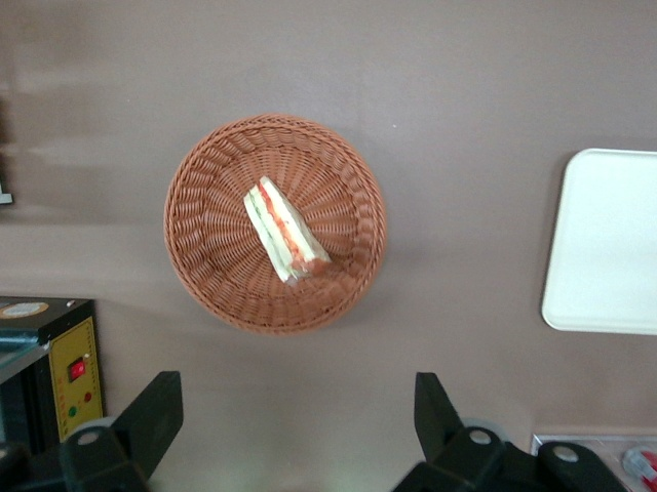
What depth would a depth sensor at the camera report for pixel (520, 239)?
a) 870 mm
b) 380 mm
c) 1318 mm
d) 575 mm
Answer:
d
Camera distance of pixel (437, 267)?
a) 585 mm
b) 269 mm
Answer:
a
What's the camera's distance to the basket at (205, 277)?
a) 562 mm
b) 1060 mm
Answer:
a
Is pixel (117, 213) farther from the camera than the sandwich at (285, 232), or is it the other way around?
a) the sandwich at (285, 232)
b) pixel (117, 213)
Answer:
b
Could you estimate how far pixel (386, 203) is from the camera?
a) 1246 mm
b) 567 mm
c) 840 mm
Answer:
b
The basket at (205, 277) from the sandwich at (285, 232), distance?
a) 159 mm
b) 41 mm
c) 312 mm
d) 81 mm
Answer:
a
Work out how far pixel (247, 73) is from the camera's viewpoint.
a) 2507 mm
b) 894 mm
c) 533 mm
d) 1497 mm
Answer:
c
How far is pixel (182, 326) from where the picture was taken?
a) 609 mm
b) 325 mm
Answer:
a
